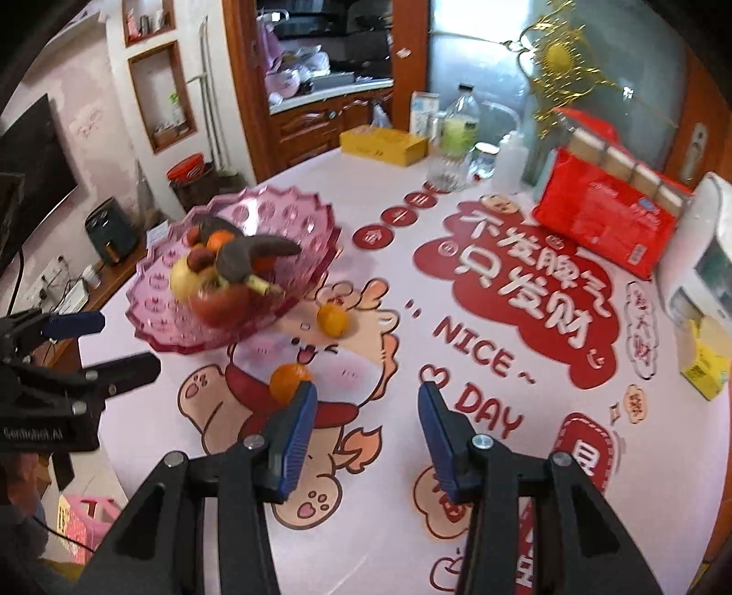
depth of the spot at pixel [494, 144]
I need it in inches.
~19.8 inches.
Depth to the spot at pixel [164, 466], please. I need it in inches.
~2.2 inches.
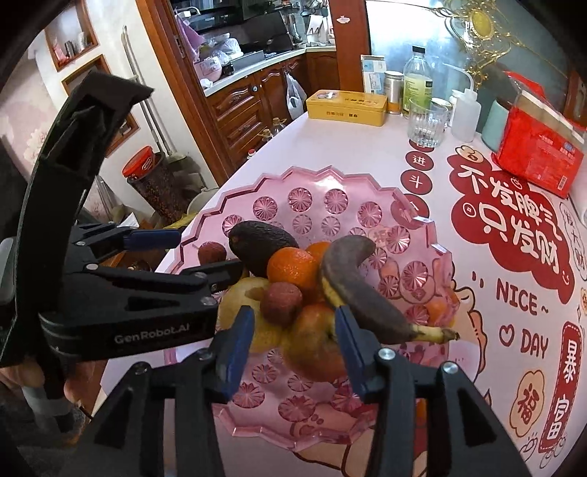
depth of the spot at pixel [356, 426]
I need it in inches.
~4.4 inches.
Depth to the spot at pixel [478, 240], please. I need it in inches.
~9.2 inches.
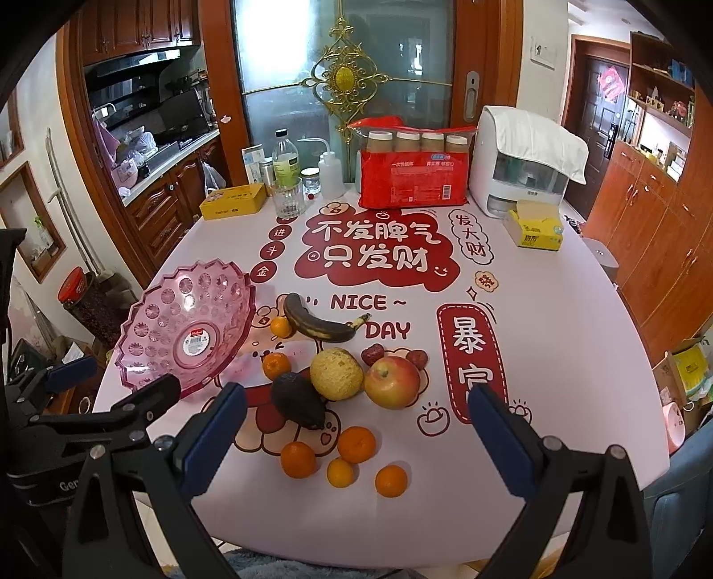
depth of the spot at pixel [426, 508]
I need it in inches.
~9.8 inches.
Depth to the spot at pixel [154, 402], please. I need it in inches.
~4.1 inches.
